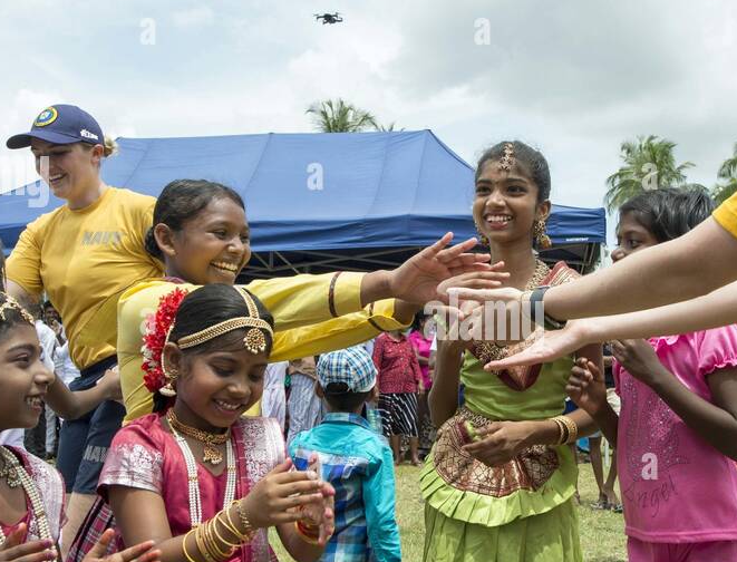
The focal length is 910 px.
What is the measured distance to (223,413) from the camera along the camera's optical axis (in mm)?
2431

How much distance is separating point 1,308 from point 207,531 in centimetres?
80

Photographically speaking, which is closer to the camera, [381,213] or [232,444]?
[232,444]

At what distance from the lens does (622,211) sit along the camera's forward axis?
9.81ft

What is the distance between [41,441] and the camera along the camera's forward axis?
439 inches

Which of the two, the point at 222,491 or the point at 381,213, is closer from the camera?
the point at 222,491

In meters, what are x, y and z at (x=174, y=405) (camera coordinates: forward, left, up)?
(2.54, 0.52, -0.34)

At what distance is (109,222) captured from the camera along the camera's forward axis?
4.28m

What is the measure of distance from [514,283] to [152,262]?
6.58ft

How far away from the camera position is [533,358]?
87.3 inches

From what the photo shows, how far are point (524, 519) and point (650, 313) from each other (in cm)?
78

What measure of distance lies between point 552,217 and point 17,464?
8492 millimetres

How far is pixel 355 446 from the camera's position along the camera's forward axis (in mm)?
3764

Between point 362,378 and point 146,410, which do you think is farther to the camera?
point 362,378

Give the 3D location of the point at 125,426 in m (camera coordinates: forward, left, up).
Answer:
(2.46, 0.63, -0.38)

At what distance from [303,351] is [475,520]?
75cm

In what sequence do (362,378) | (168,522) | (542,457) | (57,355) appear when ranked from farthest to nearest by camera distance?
(57,355) → (362,378) → (542,457) → (168,522)

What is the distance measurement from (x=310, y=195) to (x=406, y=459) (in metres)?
4.09

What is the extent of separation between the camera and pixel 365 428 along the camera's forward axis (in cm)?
386

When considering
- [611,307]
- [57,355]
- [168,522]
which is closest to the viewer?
[611,307]

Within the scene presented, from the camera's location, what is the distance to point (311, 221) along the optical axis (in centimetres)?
1142

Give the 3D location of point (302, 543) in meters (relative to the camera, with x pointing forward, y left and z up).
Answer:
(2.45, 0.18, -0.71)

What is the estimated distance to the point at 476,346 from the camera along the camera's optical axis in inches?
111
